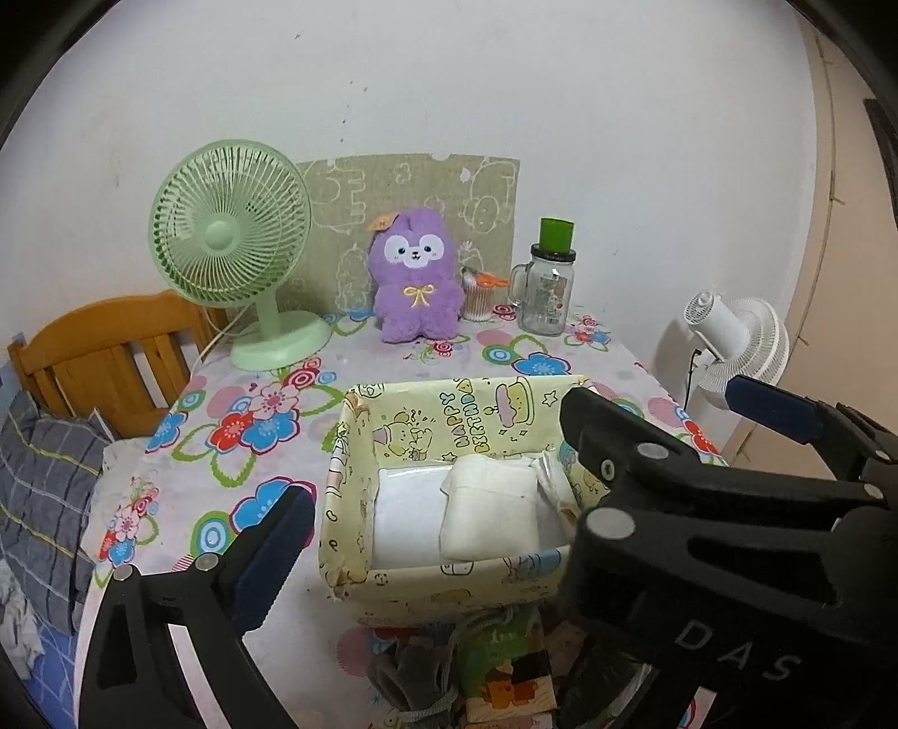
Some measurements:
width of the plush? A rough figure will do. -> 126 mm.
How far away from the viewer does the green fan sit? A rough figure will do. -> 290 mm.
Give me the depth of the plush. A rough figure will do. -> 490 mm.
